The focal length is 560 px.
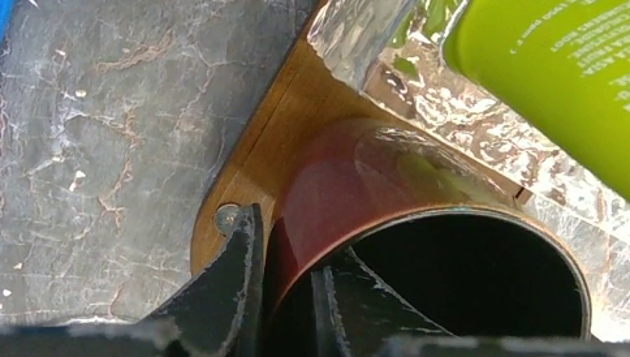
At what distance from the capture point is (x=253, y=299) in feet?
0.292

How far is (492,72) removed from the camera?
8.6 cm

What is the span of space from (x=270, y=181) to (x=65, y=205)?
0.278 ft

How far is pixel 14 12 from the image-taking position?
0.619ft

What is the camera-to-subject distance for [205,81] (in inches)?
8.04

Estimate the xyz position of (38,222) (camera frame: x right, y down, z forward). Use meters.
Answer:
(-0.108, 0.017, 0.216)

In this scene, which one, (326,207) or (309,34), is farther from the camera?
(309,34)

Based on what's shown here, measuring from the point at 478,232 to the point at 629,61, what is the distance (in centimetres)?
9.0

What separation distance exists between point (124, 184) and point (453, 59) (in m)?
0.152

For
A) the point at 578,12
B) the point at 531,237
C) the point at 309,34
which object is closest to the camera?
the point at 578,12

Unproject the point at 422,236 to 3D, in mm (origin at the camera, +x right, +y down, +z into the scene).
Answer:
(30, 16, 163)

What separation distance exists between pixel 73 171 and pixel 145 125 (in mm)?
33

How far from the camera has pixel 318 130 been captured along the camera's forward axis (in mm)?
185

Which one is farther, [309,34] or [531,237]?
[309,34]

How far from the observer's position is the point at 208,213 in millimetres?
193

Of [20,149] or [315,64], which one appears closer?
[315,64]

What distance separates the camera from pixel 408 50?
10.1cm

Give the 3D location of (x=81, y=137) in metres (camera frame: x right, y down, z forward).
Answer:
(-0.087, -0.015, 0.206)

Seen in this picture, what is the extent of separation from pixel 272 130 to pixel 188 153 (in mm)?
44

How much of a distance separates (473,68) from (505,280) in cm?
6.6

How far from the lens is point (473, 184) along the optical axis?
0.407 ft

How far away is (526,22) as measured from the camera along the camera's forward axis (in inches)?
3.12

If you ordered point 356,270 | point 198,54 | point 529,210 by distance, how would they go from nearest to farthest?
point 356,270 → point 198,54 → point 529,210
